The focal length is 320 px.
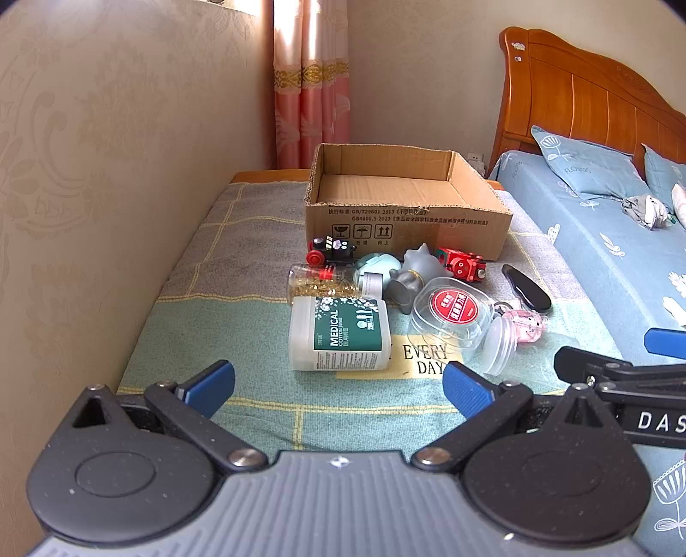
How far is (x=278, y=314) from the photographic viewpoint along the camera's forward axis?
32.7 cm

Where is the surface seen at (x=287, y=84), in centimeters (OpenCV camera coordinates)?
(-12.9, -50.3, 67.1)

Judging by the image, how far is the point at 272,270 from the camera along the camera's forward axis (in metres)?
0.38

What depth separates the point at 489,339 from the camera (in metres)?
0.26

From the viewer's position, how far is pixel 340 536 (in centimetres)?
3.9

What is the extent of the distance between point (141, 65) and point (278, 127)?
0.58 metres

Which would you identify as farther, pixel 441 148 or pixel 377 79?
pixel 441 148

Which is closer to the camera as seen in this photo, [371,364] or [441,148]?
[371,364]

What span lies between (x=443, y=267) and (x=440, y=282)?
1.54 inches

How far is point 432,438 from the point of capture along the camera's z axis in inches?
8.95

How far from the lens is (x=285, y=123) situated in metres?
0.74

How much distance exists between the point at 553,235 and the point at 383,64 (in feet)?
3.31

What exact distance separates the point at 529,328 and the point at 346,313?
18.8 centimetres

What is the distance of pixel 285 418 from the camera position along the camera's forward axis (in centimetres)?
24.1

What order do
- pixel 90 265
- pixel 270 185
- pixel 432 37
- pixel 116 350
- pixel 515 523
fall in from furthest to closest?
1. pixel 432 37
2. pixel 270 185
3. pixel 116 350
4. pixel 90 265
5. pixel 515 523

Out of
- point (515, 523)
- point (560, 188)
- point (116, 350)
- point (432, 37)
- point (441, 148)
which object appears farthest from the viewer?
point (441, 148)

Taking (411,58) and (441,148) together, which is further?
(441,148)

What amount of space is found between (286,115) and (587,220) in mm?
938

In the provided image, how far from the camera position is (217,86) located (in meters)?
0.44

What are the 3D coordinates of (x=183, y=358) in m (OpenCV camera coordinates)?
(-0.152, 0.069, 0.281)

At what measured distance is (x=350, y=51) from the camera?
112.5cm

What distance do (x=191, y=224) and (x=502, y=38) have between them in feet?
4.90

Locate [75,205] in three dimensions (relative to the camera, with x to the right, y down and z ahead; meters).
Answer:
(-0.223, -0.069, 0.195)
